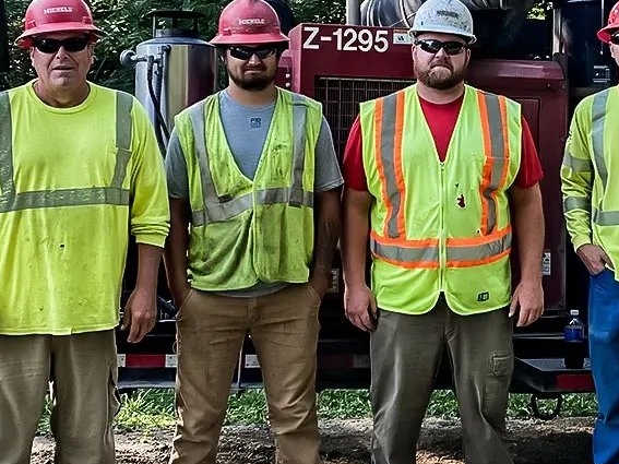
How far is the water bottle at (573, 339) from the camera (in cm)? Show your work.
Edge pixels: (573, 309), (576, 370)
Actual span ≈ 28.3 cm
Span in pixels = √((576 - 573)² + (370 - 309)²) = 61 px
Focal length ≈ 1180 px
Depth = focal length · actual span / span in pixels = 1180 · 28.3 / 61 = 547.4 cm
